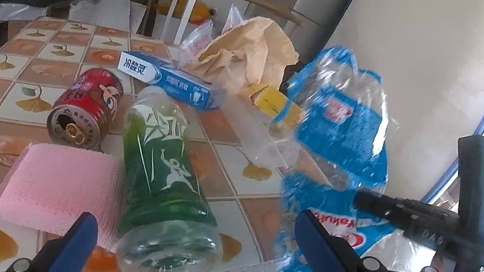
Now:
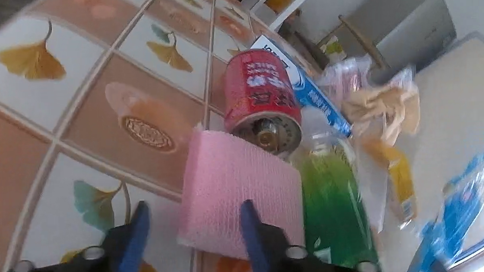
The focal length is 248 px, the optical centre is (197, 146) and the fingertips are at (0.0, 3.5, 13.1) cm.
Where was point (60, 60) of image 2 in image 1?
out of view
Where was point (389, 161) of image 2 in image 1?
[254, 97]
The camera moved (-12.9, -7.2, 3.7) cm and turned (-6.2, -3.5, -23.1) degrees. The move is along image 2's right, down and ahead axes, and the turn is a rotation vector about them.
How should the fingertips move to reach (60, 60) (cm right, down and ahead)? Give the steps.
In image 1: out of view, so can't triangulate
Depth: about 15.2 cm
Right of the camera: about -9.9 cm
Down from the camera: about -6.2 cm
Offset = (right, down, depth) - fingertips = (-9.9, -6.2, 15.2) - (0.0, 3.5, 13.1) = (-9.9, -9.7, 2.1) cm
Would the fingertips close on that exact spot? no
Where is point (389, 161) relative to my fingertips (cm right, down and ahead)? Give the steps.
In image 1: (254, 97)
Lens distortion: too large to triangulate
Depth: about 23.6 cm
Right of the camera: about 23.6 cm
Down from the camera: about 1.8 cm
Offset = (right, down, depth) - fingertips = (23.6, 1.8, 23.6) - (0.0, 3.5, 13.1) = (23.6, -1.7, 10.5) cm
Would the fingertips close on that exact spot? no
